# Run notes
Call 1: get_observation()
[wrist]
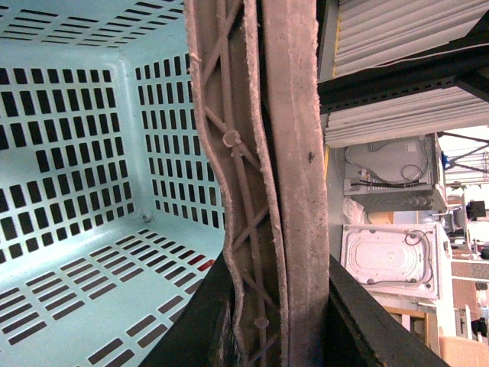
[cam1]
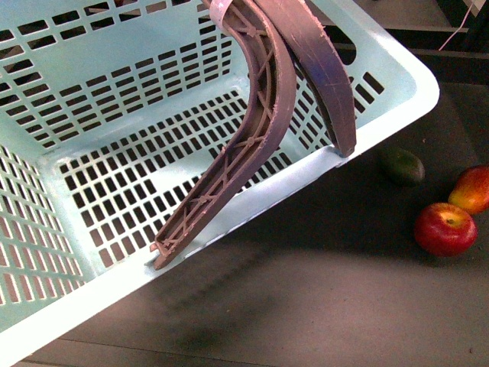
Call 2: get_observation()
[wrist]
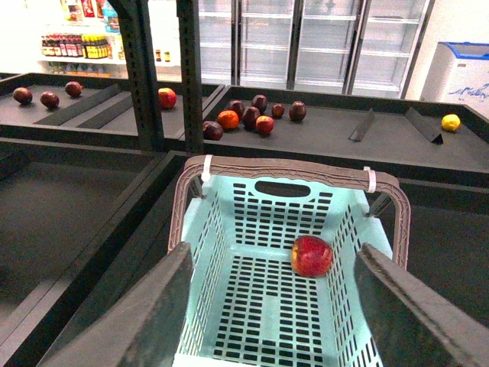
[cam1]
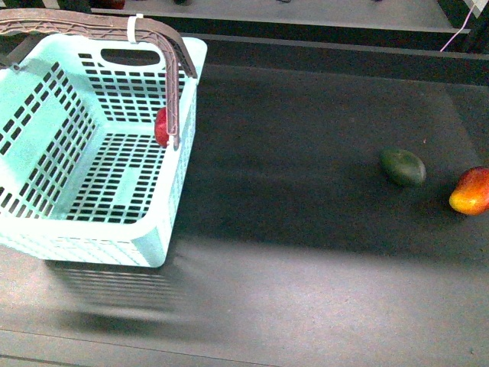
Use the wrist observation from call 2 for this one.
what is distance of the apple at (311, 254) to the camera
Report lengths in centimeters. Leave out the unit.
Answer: 56.8
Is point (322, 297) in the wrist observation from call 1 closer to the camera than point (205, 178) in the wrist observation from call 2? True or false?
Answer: true
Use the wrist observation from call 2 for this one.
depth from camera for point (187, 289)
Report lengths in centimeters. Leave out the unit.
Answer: 10.0
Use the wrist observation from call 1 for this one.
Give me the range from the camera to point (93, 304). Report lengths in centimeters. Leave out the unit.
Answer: 26.1
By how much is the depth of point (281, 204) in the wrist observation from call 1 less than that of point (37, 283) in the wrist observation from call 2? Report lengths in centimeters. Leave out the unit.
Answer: 51.2
